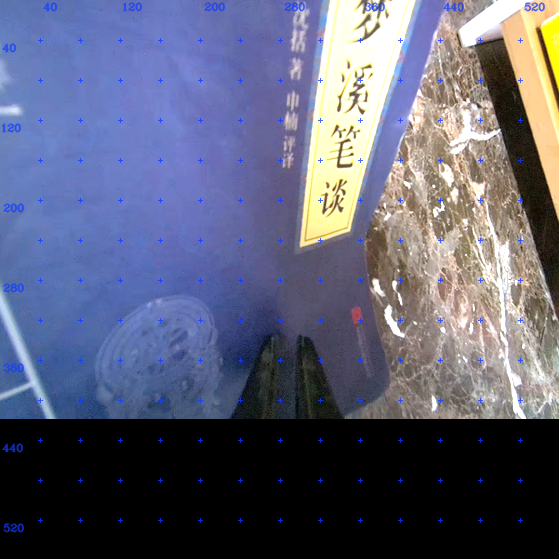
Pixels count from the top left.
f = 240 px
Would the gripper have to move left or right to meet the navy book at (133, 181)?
left

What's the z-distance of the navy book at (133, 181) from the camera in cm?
5.9 centimeters

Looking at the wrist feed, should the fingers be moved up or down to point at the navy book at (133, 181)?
up

